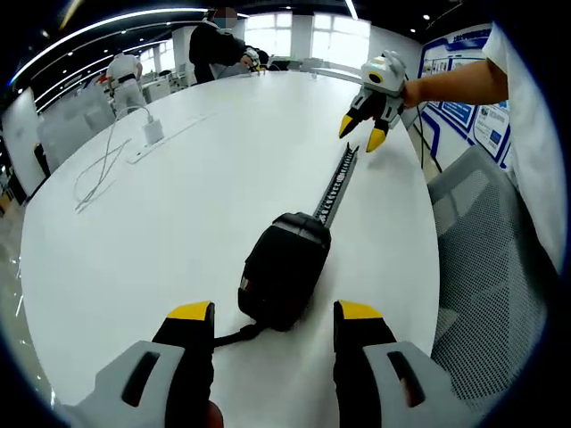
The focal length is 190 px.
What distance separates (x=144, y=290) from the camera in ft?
0.50

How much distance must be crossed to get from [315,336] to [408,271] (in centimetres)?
13.8

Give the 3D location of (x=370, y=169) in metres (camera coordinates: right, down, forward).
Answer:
(0.168, -0.089, 0.319)

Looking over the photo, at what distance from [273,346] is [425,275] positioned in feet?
0.65

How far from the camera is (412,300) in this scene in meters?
0.16

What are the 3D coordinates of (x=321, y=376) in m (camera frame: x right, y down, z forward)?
(0.035, 0.137, 0.117)

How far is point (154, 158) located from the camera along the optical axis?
0.32 m

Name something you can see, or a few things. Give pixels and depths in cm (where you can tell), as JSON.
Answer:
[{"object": "grey mesh chair", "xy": [491, 268]}, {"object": "case", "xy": [285, 268], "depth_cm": 10.3}]

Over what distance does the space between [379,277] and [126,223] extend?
342 millimetres

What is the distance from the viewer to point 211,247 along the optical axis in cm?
19.8

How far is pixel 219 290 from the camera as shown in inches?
6.58

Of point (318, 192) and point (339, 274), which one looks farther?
point (318, 192)

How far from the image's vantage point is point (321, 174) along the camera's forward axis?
0.30 metres

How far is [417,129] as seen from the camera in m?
2.66

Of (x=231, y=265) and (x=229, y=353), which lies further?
(x=231, y=265)

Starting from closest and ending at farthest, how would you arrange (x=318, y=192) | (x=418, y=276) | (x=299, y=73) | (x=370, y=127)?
(x=418, y=276), (x=318, y=192), (x=370, y=127), (x=299, y=73)

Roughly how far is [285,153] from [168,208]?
8.61 inches

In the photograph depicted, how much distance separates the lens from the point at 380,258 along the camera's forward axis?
19.8cm
